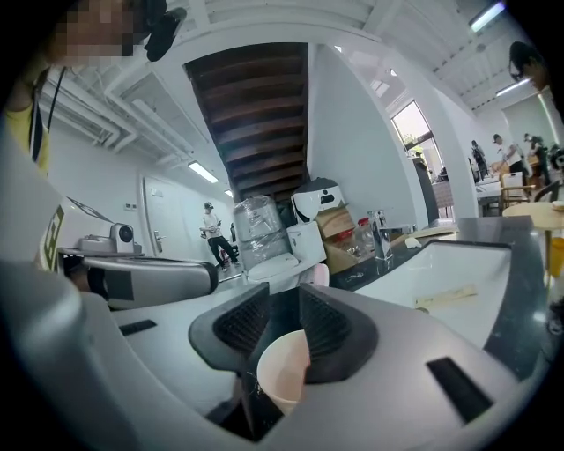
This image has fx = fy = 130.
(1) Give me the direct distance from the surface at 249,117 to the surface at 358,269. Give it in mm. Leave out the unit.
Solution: 1890
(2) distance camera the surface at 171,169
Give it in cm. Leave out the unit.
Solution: 224.1
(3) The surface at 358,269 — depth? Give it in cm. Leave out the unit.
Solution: 39.4
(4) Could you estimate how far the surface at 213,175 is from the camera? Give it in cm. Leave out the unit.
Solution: 299.9
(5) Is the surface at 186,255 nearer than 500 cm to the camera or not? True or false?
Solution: True
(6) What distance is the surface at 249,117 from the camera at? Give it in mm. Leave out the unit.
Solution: 1374
